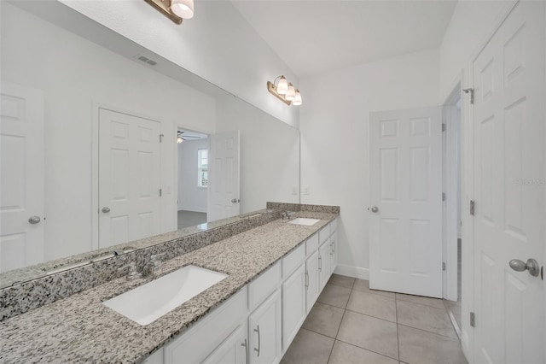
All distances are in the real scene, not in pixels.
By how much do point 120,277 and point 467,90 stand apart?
2.32m

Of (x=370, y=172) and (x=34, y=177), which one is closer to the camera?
(x=34, y=177)

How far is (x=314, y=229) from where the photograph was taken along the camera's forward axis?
6.79 feet

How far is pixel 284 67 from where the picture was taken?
9.21 ft

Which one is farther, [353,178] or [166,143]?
[353,178]

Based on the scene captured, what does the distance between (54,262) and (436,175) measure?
296 centimetres

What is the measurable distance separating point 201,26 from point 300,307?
2.13 m

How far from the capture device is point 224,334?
0.95 meters

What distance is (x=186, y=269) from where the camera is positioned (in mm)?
1218

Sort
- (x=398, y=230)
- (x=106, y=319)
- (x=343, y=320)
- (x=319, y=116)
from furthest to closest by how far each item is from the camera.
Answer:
(x=319, y=116), (x=398, y=230), (x=343, y=320), (x=106, y=319)

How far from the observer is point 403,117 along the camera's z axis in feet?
8.04

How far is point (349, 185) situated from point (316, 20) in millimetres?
1831

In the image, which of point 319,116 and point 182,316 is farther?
point 319,116

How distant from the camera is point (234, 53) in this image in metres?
1.87

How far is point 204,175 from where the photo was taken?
1.61 m

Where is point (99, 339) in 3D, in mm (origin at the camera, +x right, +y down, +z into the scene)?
(-508, 461, 661)

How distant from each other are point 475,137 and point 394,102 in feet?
4.75

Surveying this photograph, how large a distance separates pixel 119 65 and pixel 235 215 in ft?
4.34

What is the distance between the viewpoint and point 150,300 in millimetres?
1029

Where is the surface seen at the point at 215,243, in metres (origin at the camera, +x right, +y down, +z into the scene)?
(-0.42, 0.44, 1.63)

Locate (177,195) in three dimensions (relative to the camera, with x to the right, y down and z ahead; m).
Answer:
(-0.58, 0.08, 1.38)

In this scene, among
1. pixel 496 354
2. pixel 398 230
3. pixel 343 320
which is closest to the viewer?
pixel 496 354

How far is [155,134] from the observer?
47.9 inches
